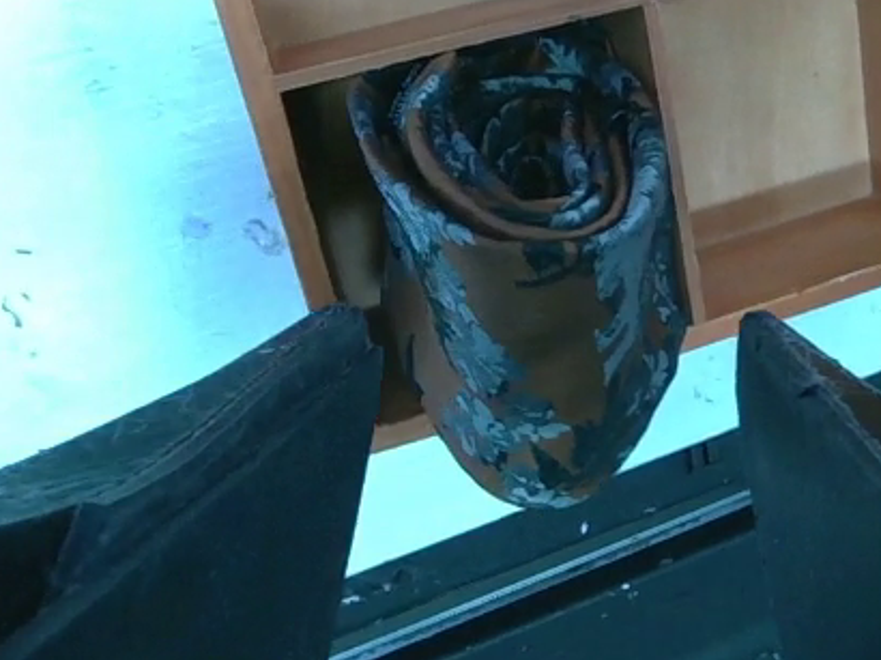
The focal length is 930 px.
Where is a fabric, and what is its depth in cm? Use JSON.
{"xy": [508, 132], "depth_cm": 19.0}
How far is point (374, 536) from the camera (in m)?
0.277
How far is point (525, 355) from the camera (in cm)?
17.1
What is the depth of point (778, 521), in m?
0.111
